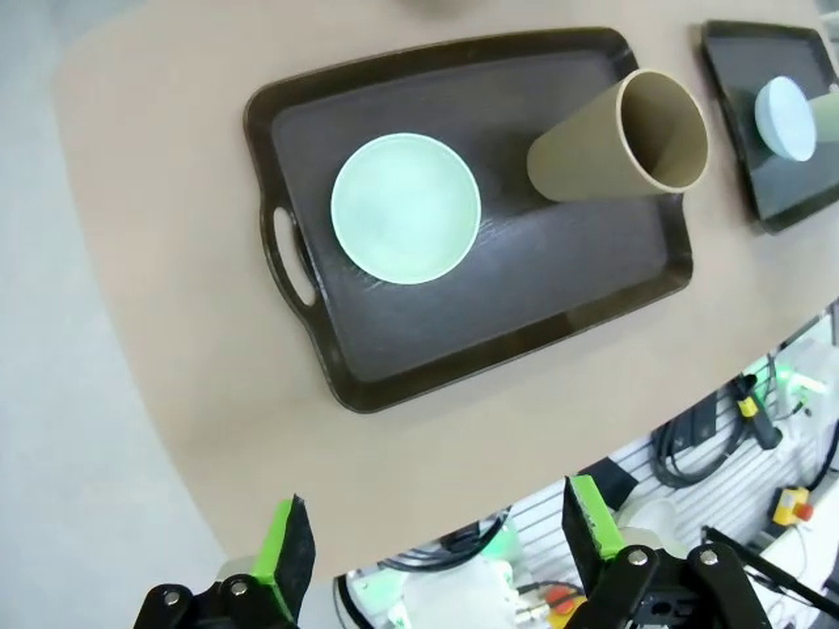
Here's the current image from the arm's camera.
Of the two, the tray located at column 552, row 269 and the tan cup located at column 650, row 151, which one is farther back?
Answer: The farther one is the tray.
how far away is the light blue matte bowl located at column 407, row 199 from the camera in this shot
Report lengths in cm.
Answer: Depth: 38.7 centimeters.
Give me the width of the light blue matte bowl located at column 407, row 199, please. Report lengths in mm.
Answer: 125 millimeters or so.
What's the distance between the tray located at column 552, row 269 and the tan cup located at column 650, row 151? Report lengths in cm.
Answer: Around 15.6 centimeters.
